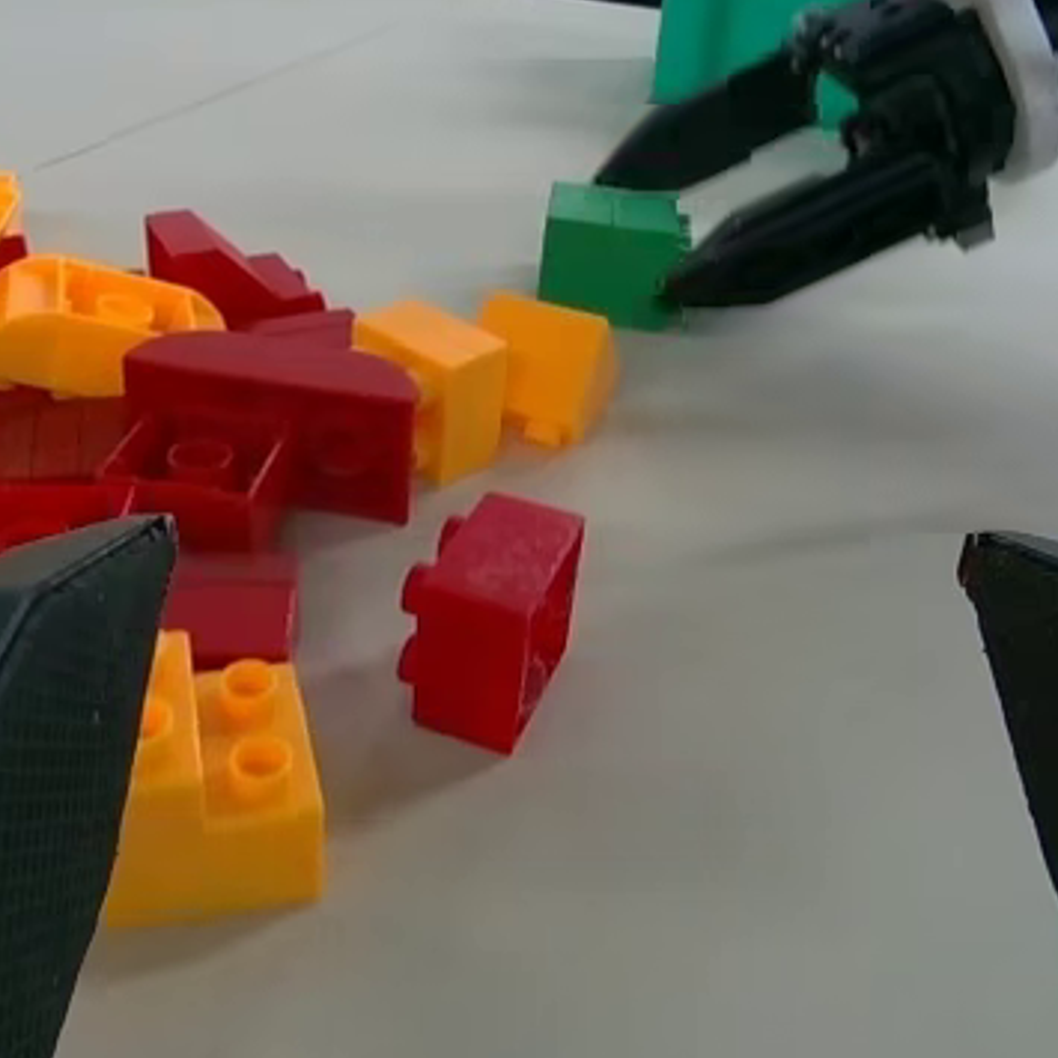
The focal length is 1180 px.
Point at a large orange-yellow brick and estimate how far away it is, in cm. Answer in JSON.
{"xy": [222, 835], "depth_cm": 15.8}
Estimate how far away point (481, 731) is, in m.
0.195
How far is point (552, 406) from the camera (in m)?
0.266
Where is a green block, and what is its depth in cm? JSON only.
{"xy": [612, 245], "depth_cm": 32.5}
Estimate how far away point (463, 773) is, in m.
0.191
